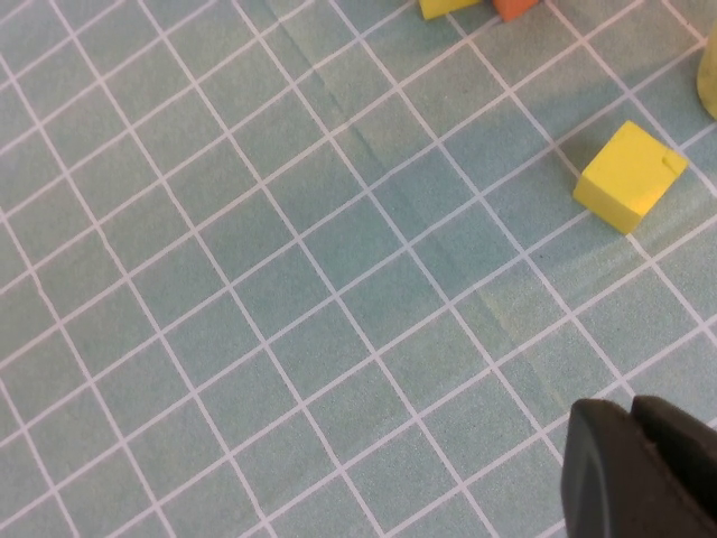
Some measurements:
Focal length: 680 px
Input: Give me the depth of the spot at pixel (510, 274). Use mm.
Output: 354 millimetres
Input: Identify the one closer to the camera: the spot at pixel (566, 416) or the spot at pixel (300, 158).
Output: the spot at pixel (566, 416)
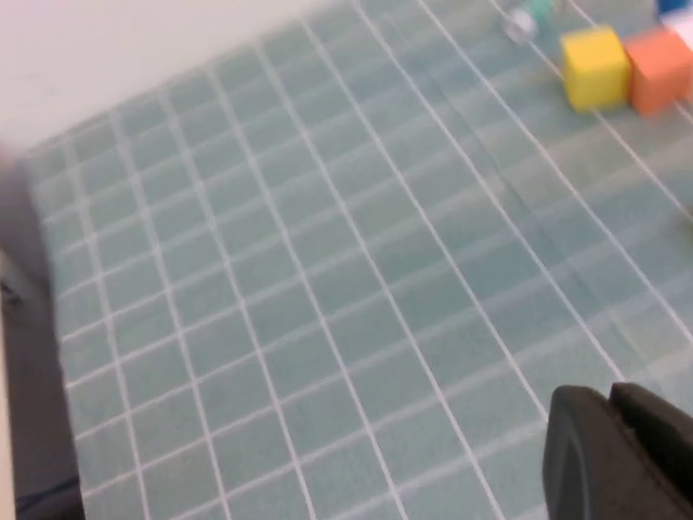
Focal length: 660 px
Input: Give me the depth of the spot at pixel (492, 321). Use mm.
Output: 402 millimetres
Input: Identify the one closer to the camera: the spot at pixel (417, 455) or the spot at pixel (39, 30).
Output: the spot at pixel (417, 455)
